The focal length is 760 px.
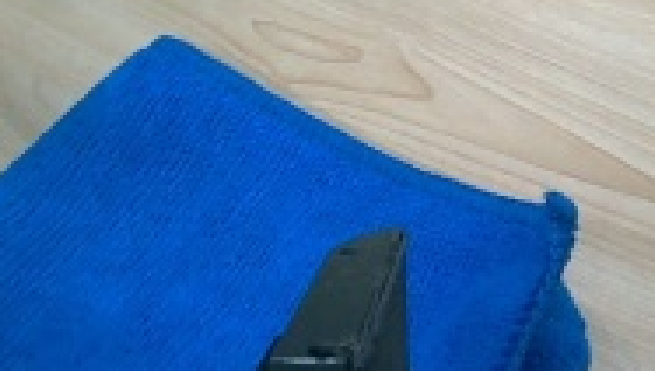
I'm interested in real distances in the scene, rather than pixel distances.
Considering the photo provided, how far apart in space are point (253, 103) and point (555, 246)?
0.087 metres

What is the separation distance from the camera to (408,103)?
20.6 cm

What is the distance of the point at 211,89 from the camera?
20.8 cm

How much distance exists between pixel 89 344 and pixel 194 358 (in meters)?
0.024

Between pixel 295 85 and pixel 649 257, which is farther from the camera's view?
pixel 295 85

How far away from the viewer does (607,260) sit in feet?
0.543

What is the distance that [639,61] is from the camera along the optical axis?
0.198m

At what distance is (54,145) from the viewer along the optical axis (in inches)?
8.26

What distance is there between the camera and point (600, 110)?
0.191 metres

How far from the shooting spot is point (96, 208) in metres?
0.198

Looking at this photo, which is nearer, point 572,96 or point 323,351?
point 323,351

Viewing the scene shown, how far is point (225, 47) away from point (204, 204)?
0.059 metres

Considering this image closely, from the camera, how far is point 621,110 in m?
0.189

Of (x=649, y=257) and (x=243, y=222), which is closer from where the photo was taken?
(x=649, y=257)

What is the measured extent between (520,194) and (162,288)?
0.086m

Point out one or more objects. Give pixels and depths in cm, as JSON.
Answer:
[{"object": "cloth", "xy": [152, 257], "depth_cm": 18.8}]

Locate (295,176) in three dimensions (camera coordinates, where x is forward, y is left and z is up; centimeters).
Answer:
(19.1, 0.7, 0.2)

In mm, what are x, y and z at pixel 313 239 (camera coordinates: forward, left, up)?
(182, 3, -13)
